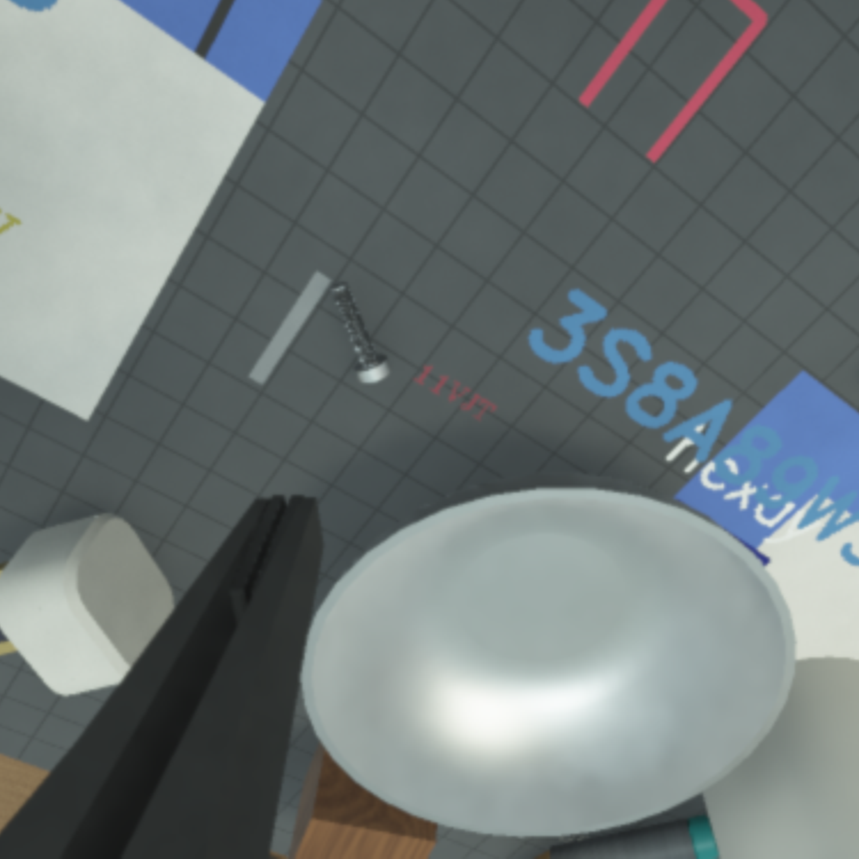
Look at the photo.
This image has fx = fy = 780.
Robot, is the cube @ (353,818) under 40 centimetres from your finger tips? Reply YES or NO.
YES
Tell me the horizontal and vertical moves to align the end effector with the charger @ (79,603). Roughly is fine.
Left by 8 centimetres, down by 6 centimetres
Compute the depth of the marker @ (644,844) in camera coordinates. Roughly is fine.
Approximately 32 centimetres
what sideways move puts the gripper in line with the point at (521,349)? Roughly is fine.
Right by 4 centimetres
